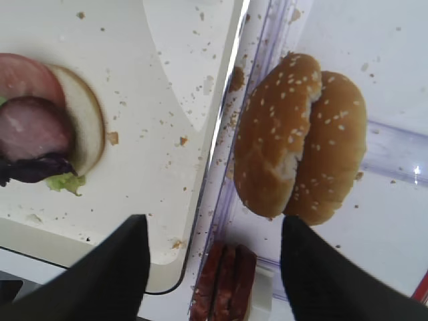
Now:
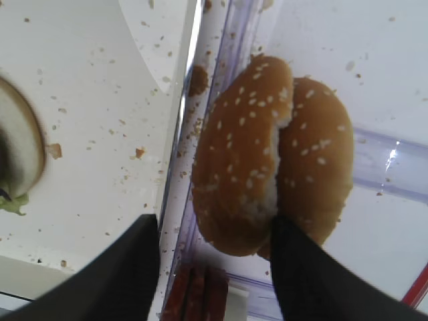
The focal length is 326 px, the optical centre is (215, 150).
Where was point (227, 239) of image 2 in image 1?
[264, 189]
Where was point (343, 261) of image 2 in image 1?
[361, 246]
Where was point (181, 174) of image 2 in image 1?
[217, 161]
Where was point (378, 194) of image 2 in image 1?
[392, 181]
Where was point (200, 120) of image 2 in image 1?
[236, 112]
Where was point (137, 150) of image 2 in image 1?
[181, 138]
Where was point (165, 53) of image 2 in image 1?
[210, 56]
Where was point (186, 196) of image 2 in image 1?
[221, 182]
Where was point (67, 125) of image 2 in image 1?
[125, 116]
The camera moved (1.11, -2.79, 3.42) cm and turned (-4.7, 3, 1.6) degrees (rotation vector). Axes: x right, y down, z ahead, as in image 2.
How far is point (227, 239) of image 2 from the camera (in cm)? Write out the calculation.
In image 1: (264, 189)
Lens distortion: small
Corrected for the turn = (264, 189) rotated by (4.7, -3, -1.6) degrees = (247, 161)
Parallax in y = 161 - 239 = -78 px
Pixels from centre = 161 - 150 = 11 px
Depth = (focal length * move down - pixels from centre * move ahead) / parallax = (326 * (-2.79) - 11 * 3.42) / (-78) = (-909.54 - 37.62) / (-78) = -947.16 / (-78) = 12.1 cm
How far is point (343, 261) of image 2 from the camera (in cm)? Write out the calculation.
In image 1: (361, 246)
Lens distortion: small
Corrected for the turn = (361, 246) rotated by (4.7, -3, -1.6) degrees = (340, 212)
Parallax in y = 212 - 261 = -49 px
Pixels from centre = 212 - 150 = 62 px
Depth = (focal length * move down - pixels from centre * move ahead) / parallax = (326 * (-2.79) - 62 * 3.42) / (-49) = (-909.54 - 212.04) / (-49) = -1121.58 / (-49) = 22.9 cm
